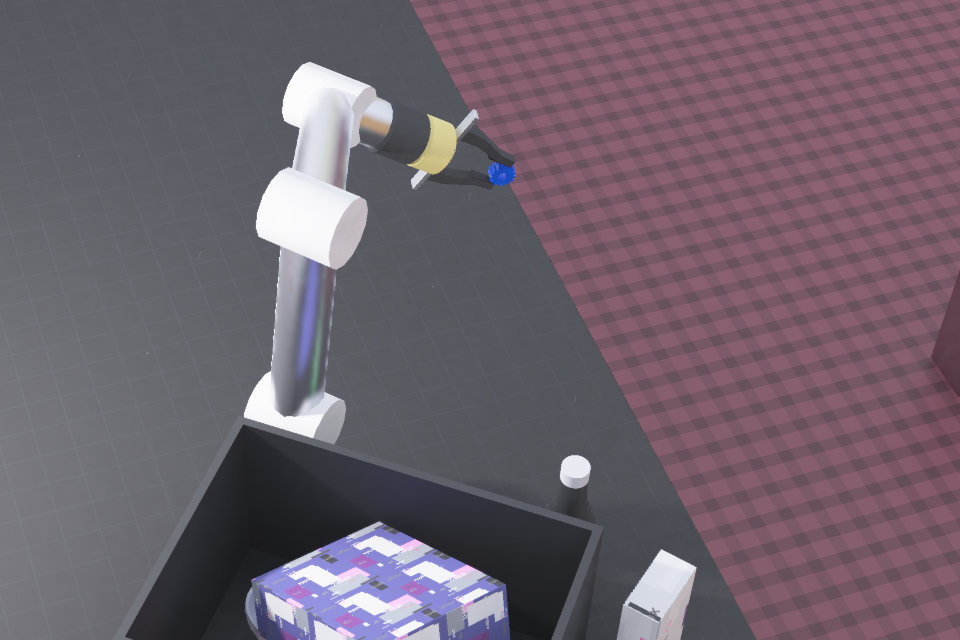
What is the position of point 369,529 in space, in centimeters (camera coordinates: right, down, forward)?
(-11.6, 22.0, 209.4)

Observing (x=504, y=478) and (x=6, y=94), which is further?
(x=6, y=94)

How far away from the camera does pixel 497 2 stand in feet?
14.24

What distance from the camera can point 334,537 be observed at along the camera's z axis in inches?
85.45

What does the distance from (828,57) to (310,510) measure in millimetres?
2444

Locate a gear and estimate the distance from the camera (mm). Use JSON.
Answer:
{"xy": [501, 174], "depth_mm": 2495}

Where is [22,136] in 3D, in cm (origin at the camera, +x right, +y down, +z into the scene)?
(-61.5, -24.7, 268.0)

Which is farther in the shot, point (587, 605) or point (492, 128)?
point (492, 128)

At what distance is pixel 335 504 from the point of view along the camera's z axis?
6.977 ft

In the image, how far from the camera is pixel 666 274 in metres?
3.81

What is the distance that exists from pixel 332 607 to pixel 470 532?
0.651ft

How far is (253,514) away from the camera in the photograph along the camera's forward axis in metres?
2.19

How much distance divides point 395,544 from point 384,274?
0.56 m

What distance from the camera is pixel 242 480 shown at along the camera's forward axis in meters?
2.14

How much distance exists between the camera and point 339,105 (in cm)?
225.8

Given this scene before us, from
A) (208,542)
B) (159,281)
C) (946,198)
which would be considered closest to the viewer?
(208,542)

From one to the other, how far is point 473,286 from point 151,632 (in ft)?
2.41

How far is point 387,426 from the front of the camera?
2.37 m
